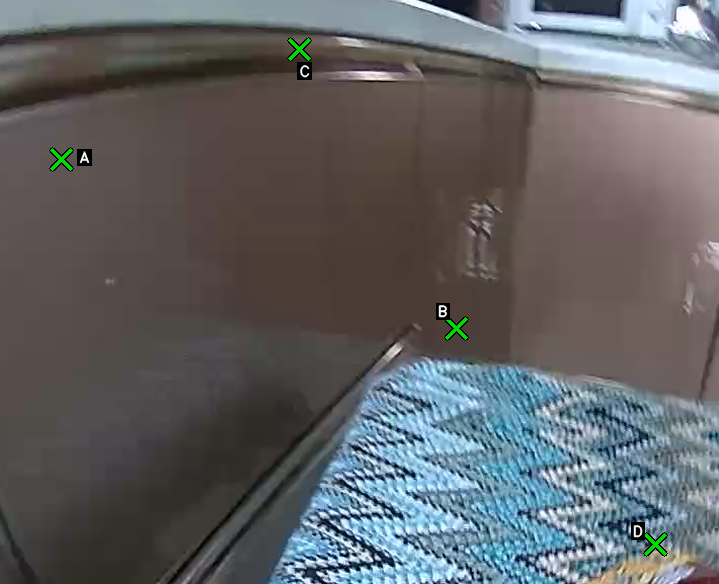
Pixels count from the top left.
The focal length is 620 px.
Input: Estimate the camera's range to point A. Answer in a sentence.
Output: The camera is separated from point A by 28.2 cm.
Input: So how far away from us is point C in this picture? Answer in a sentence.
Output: Along the camera's viewing axis, point C is 45.1 cm out.
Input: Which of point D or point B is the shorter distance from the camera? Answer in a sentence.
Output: When point D and point B are compared by distance to the camera, the closer is point D.
